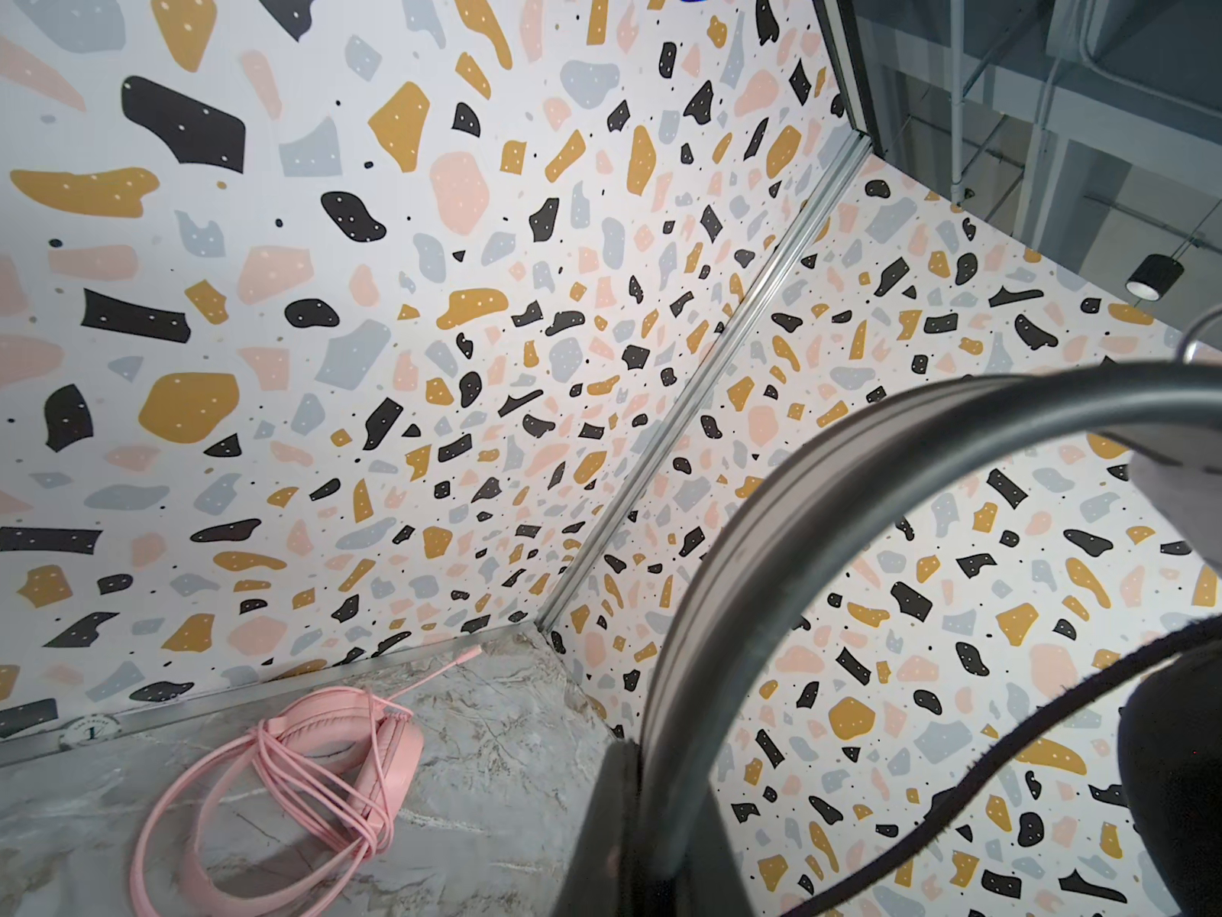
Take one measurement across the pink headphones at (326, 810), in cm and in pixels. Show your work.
Physical size ≈ 15.9 cm
Edge pixels: (270, 718), (359, 864)
Apparent size = √((359 - 270)² + (864 - 718)²) = 171 px
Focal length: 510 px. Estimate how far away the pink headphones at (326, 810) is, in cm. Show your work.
Distance from the camera = focal length · physical size / apparent size = 510 · 15.9 / 171 = 47.4 cm
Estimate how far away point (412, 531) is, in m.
0.646
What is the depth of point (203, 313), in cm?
37.0
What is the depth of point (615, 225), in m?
0.579
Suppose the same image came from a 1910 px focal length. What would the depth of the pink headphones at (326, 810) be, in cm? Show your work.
Distance from the camera = focal length · physical size / apparent size = 1910 · 15.9 / 171 = 177.6 cm
